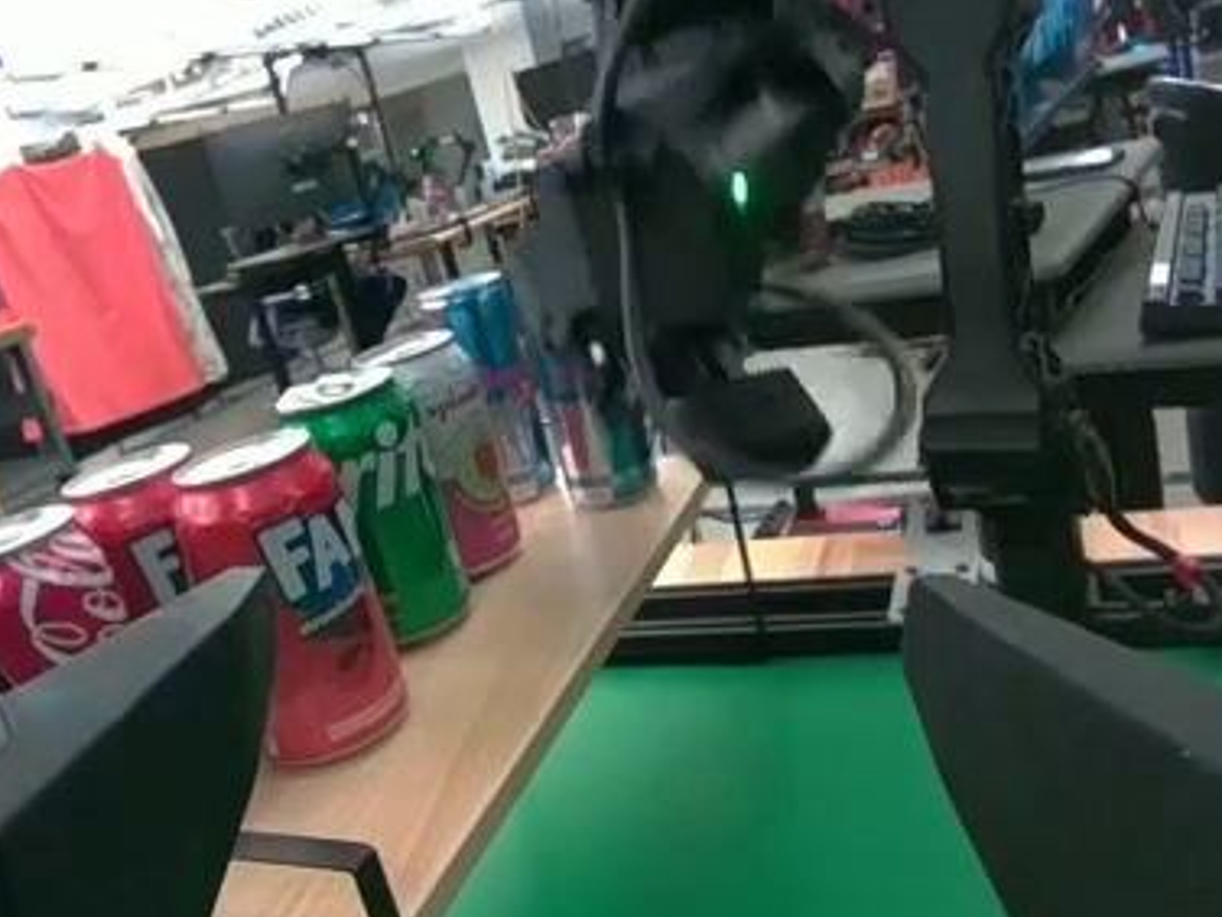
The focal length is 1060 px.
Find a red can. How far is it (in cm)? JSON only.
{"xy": [268, 518], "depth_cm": 38.0}
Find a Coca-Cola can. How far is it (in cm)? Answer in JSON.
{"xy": [21, 596], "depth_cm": 35.7}
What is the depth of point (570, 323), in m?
0.416
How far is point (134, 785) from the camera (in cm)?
7.4
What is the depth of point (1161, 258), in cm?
93.3
